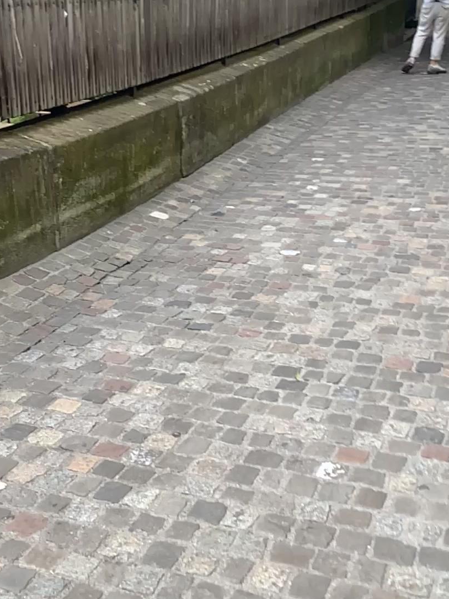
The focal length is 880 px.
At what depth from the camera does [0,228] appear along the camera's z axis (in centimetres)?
392

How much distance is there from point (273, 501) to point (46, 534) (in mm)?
622

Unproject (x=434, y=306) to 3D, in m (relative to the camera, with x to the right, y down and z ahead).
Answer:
(0.93, 0.03, 3.88)

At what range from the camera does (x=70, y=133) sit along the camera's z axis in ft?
14.4

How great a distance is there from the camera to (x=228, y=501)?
2.48 m

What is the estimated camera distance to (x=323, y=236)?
4.88 meters

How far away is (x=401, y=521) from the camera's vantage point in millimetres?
2380

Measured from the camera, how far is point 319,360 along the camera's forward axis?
335cm

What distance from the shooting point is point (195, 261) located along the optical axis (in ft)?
14.6

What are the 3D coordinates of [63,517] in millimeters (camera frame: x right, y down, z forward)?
(-435, 586, 2410)

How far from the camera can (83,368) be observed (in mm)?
3263

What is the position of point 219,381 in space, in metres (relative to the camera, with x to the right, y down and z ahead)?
(-0.02, 0.29, 3.19)

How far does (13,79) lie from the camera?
4.04 meters
